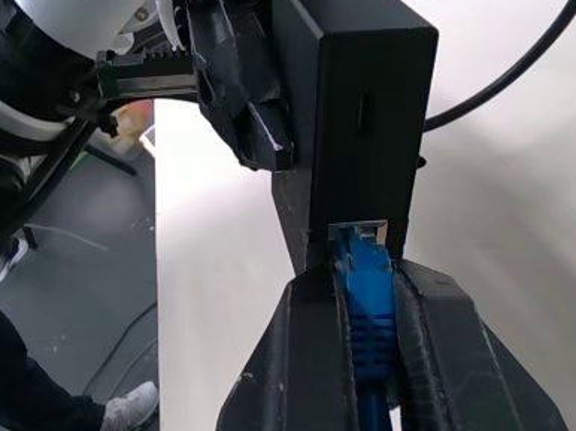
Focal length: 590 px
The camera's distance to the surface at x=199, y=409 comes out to 28.4 centimetres.
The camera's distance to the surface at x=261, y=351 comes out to 7.5 centimetres.
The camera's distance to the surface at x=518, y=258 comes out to 25.1 centimetres.
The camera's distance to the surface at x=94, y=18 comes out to 23.1 centimetres.
